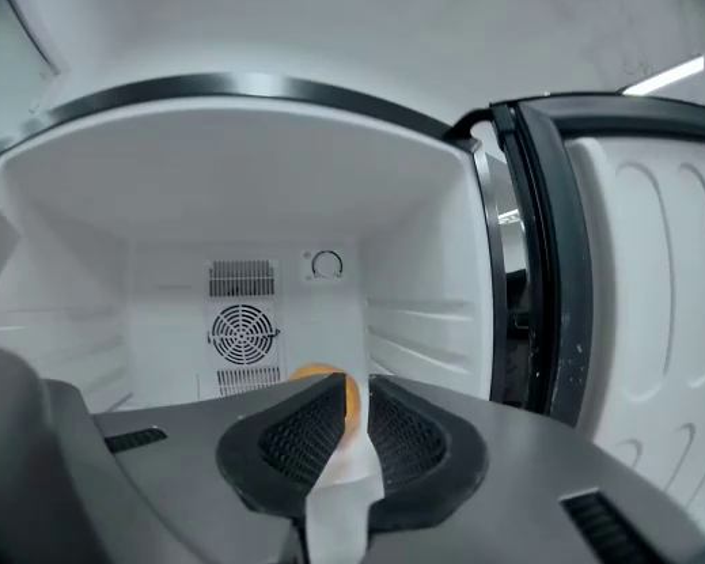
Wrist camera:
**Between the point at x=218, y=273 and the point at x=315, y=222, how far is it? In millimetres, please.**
About 157 mm

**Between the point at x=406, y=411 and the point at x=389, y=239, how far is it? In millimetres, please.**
About 186 mm

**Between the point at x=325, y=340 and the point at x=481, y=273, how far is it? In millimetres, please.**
About 233 mm

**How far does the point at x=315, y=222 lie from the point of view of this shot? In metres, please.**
About 0.222 m

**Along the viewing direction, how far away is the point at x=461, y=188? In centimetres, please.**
About 13.2 cm

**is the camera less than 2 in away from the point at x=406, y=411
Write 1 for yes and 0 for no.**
0

